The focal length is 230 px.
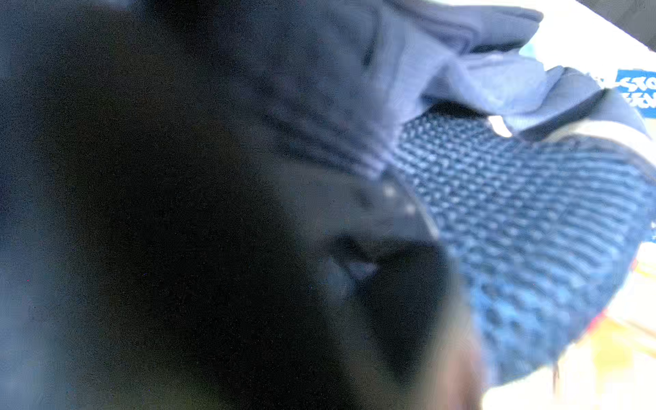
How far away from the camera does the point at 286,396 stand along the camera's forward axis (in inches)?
2.69

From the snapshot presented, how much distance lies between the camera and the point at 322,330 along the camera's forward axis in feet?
0.270

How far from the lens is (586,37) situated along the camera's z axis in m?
0.307

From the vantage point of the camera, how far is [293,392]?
0.069 meters

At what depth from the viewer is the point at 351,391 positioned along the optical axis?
0.061 metres

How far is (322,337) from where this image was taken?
3.20 inches
